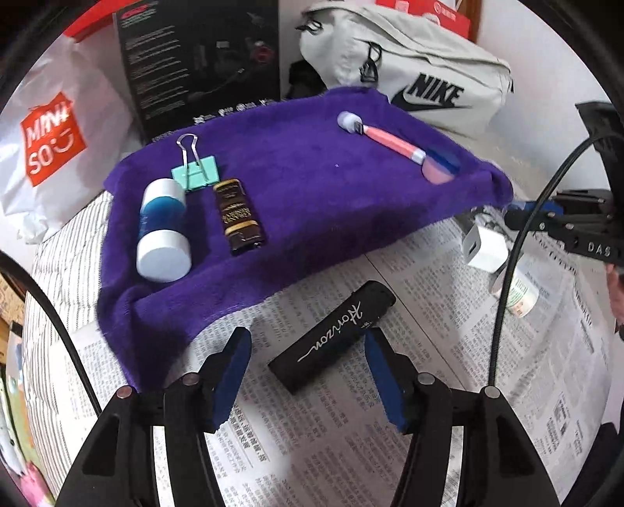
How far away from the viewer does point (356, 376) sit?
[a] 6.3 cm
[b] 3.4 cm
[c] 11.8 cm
[c] 11.8 cm
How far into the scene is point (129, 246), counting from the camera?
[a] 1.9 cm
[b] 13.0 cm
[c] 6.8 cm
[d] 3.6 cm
[b] 13.0 cm
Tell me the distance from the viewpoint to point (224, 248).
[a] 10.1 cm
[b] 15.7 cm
[b] 15.7 cm
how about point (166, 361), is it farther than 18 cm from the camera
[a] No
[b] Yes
[a] No
